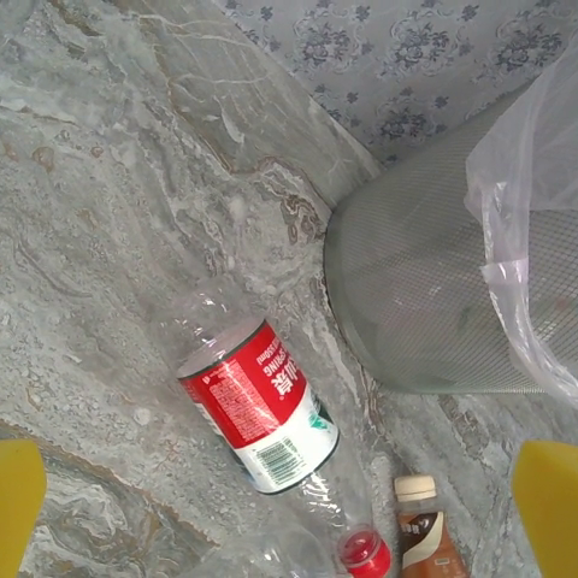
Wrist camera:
Does the loose liner at 572,205 sit sideways between the red-label bottle at 259,403 and the image's right edge?
Answer:
yes
Rotating the picture 90 degrees counterclockwise, which would sit farther left, the red-label bottle at 259,403 or the loose liner at 572,205?
Answer:
the loose liner
Picture this frame reflected across its horizontal center line. On which side of the red-label bottle at 259,403, left or right, does the loose liner at 572,205 land?
Answer:
right
